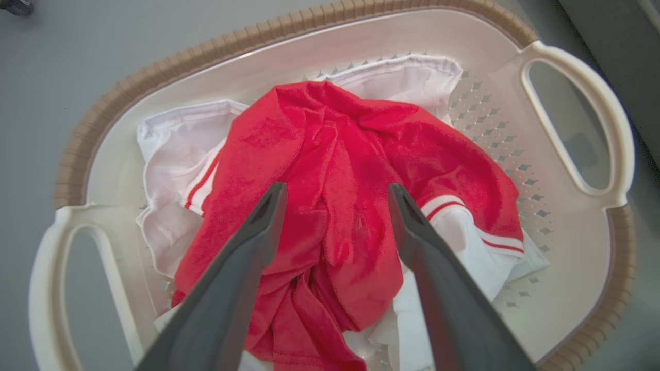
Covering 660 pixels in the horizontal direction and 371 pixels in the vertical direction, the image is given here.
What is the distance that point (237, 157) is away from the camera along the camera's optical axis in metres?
0.149

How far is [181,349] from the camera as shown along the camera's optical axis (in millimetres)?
51

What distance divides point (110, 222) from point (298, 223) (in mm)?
103

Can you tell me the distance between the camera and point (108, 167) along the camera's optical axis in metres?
0.131

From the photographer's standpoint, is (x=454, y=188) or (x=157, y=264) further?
(x=454, y=188)

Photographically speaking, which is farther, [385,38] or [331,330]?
[385,38]

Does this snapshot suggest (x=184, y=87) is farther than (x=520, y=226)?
No

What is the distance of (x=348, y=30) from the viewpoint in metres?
0.163

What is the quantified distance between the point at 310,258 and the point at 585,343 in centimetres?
15.8

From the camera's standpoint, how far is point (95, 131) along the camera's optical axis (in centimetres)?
12.5

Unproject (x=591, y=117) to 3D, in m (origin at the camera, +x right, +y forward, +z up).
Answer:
(0.354, 0.325, 0.081)

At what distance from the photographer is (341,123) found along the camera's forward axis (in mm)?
210

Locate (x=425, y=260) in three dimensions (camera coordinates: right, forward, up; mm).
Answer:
(27, 71, -24)

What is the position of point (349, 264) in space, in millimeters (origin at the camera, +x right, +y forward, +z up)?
(12, 165, -58)

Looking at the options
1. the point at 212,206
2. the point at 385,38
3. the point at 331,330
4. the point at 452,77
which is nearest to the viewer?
the point at 212,206

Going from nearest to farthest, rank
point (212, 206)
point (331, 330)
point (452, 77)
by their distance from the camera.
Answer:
point (212, 206), point (331, 330), point (452, 77)

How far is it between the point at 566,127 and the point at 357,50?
33.0 cm

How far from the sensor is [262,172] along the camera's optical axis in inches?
6.01

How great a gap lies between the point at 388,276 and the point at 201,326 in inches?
5.30

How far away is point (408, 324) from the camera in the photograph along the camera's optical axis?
0.166 metres

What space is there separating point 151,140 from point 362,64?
0.156 metres

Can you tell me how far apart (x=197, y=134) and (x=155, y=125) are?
0.077 feet

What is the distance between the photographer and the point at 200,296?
0.201ft
